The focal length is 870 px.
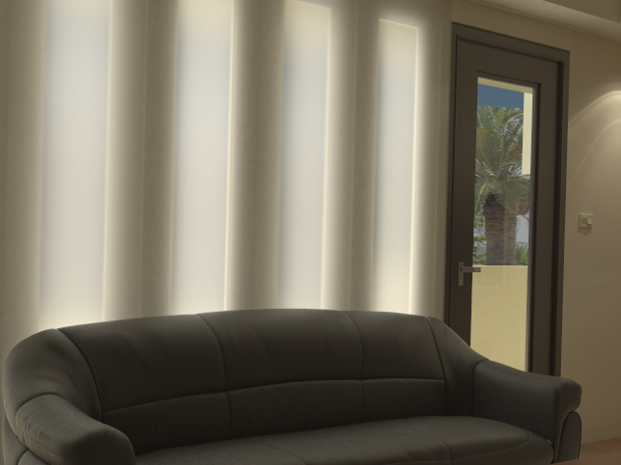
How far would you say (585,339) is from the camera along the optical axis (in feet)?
17.8

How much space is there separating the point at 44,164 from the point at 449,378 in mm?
2058

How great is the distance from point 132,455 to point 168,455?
1.50ft

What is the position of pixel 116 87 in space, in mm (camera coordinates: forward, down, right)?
(3706, -600, -796)

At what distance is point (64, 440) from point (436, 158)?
8.89ft

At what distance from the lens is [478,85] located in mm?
4970

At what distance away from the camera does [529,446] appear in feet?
11.8

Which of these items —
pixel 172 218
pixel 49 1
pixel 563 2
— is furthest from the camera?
pixel 563 2

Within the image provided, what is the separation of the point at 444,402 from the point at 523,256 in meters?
1.40

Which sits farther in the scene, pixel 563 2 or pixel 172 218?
pixel 563 2

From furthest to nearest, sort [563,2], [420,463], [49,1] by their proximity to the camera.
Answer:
[563,2]
[49,1]
[420,463]

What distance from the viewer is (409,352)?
4048 millimetres

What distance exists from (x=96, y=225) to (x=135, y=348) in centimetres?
60

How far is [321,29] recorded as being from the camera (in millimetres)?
4274

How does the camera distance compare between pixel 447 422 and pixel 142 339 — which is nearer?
pixel 142 339

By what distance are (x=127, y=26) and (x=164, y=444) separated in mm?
1722

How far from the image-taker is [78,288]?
361 centimetres

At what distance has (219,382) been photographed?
3480 mm

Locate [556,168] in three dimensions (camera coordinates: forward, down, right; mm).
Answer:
(5296, -396, 1517)

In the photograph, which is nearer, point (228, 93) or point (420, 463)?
point (420, 463)

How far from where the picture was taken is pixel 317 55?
426 cm

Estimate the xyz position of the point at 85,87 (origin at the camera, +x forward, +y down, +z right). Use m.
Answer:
(3.63, -0.59, -0.90)

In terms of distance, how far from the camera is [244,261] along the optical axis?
4.03m
